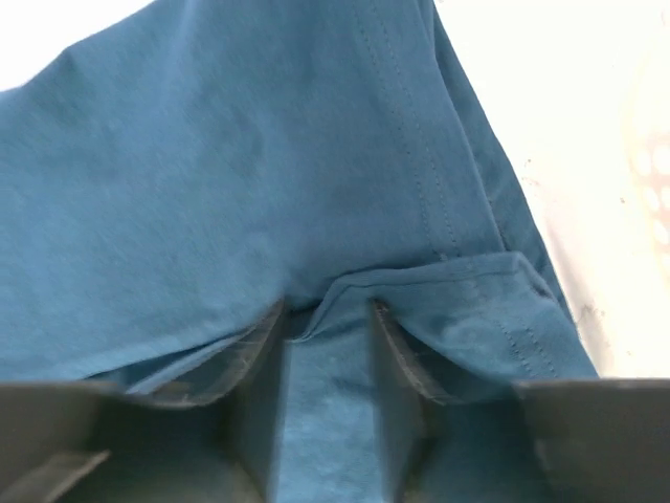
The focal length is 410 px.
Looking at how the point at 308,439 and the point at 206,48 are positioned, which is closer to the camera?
the point at 206,48

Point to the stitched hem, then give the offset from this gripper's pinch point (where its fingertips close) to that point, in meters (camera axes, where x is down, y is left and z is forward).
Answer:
(419, 278), offset (-0.012, -0.031, -0.011)

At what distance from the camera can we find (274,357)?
0.11 meters

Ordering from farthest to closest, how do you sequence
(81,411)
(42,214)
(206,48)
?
(42,214), (206,48), (81,411)

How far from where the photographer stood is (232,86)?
0.13m

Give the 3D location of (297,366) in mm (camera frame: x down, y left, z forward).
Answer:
(43, 13, 154)

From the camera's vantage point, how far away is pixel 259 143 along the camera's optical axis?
5.38 inches

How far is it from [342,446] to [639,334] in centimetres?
11.9

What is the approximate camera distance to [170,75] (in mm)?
133

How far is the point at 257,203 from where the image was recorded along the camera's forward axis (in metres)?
0.14

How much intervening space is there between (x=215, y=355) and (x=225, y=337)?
0.06 meters

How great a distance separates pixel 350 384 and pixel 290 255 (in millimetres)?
54

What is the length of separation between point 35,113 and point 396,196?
0.418ft

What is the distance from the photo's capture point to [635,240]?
14.2 cm

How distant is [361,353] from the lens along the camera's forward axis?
0.493 feet

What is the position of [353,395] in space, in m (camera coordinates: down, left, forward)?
(0.054, -0.008, 0.155)

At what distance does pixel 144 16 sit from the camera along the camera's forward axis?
0.13 metres

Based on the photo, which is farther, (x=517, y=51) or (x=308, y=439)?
(x=308, y=439)
